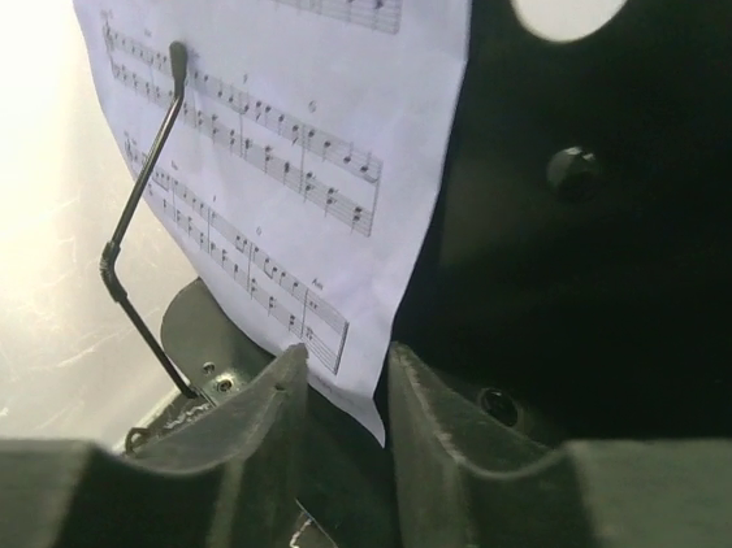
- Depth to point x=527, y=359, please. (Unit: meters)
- 0.123 meters
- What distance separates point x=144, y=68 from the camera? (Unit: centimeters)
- 19.9 centimeters
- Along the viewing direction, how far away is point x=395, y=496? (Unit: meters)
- 0.165 meters
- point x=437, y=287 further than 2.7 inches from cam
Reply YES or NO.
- YES
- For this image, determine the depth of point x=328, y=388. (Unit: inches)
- 6.9 inches
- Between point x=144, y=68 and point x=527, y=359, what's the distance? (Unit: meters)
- 0.179 meters
